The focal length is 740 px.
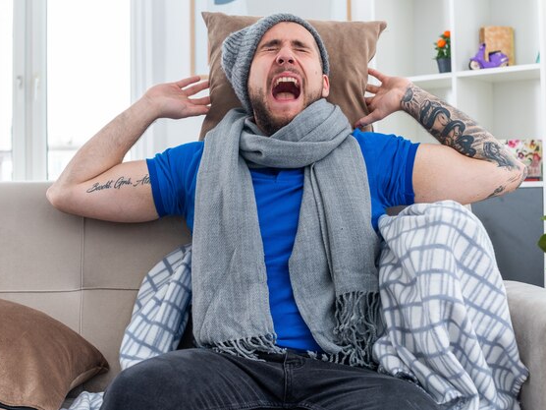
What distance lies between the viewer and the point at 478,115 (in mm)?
3390

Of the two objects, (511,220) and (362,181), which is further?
(511,220)

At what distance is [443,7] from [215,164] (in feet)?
7.29

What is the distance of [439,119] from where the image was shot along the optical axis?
1868 millimetres

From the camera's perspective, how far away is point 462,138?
1808 millimetres

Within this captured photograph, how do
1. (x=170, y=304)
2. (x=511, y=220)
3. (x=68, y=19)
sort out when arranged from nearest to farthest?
1. (x=170, y=304)
2. (x=511, y=220)
3. (x=68, y=19)

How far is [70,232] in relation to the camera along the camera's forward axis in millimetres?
1886

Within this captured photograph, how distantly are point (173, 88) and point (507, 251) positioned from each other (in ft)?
5.60

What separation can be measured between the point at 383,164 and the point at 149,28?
2.22m

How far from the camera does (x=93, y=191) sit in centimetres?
181

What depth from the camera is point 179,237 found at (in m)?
1.89

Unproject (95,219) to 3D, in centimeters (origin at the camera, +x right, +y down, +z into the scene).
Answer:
(-46, 4, 189)

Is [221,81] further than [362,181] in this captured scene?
Yes

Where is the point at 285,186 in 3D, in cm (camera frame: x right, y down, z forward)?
(3, -4, 177)

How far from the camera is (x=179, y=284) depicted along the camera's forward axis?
1.74 m

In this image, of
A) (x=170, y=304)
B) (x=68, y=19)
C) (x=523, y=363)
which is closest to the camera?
(x=523, y=363)

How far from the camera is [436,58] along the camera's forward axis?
3386mm

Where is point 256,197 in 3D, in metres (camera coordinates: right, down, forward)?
(-0.04, -0.02, 1.76)

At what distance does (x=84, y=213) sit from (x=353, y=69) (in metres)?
0.82

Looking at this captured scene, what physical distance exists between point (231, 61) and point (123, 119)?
0.33m

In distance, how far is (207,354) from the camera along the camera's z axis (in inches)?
60.0

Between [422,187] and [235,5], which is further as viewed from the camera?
[235,5]

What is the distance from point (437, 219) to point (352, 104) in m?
0.63
